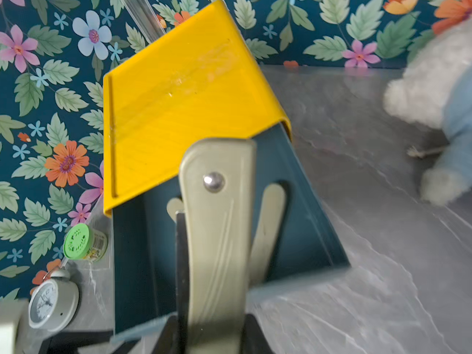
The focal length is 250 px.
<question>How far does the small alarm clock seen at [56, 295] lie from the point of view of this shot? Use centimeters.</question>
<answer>Maybe 46 centimeters.</answer>
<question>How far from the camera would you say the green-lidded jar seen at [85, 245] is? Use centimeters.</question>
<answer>47 centimeters from the camera.</answer>
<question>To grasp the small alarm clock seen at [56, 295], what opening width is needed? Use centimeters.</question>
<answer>Best guess: 9 centimeters.</answer>
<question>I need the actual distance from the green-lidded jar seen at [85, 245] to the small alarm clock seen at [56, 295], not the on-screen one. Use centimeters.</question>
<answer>Estimated: 10 centimeters.</answer>
